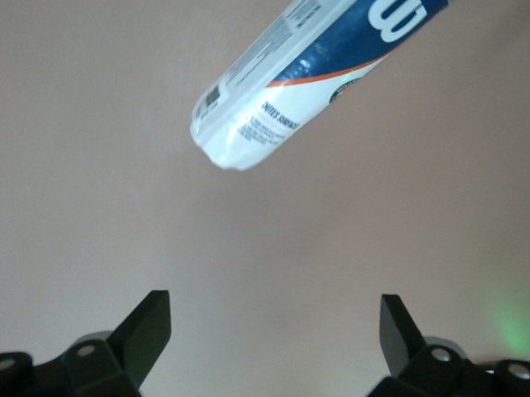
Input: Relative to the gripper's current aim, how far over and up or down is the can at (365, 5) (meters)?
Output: 0.052 m right and 0.164 m up in the gripper's frame.
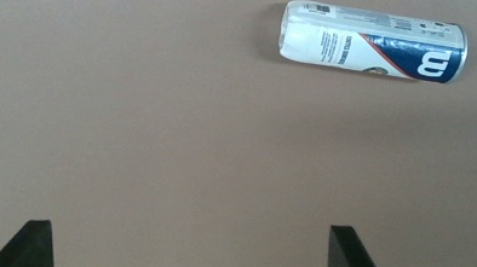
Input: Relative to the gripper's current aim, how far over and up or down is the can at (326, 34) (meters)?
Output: 0.132 m right and 0.076 m up in the gripper's frame.
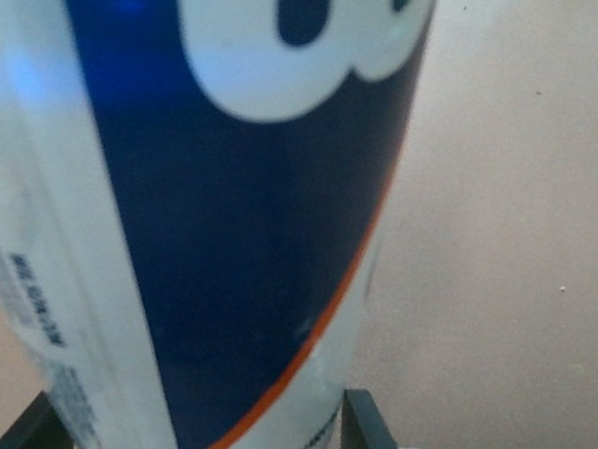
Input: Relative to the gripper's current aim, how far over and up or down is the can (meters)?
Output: 0.000 m left and 0.086 m up in the gripper's frame.
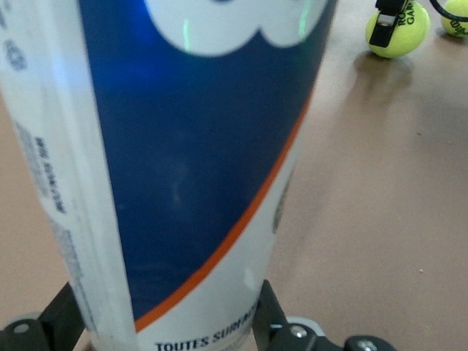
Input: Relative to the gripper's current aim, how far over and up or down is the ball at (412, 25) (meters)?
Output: 0.269 m right and 0.219 m up in the gripper's frame.
